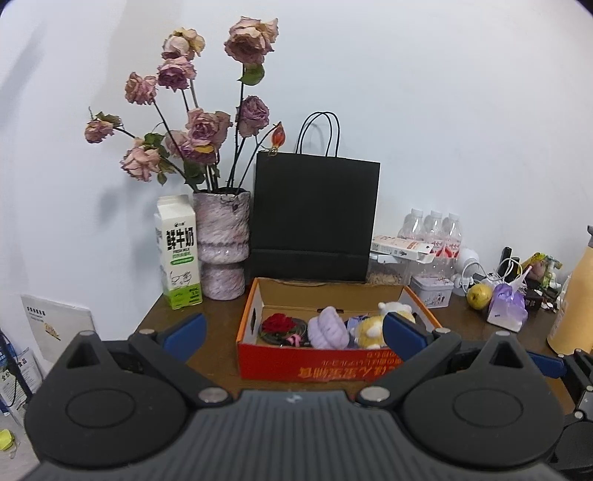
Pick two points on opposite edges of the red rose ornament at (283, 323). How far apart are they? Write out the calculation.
Actual size: about 6.3 cm
Opposite edges: (262, 323), (296, 323)
Size in pixels = 296 - 262 = 34 px
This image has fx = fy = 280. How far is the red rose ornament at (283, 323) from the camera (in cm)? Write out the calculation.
Depth = focal length * actual size / size in pixels = 280 * 6.3 / 34 = 51.9 cm
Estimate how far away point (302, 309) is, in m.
0.590
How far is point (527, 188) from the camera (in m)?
0.684
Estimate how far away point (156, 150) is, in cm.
42.7
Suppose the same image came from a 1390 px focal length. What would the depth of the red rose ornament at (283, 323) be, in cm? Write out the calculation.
Depth = focal length * actual size / size in pixels = 1390 * 6.3 / 34 = 257.6 cm
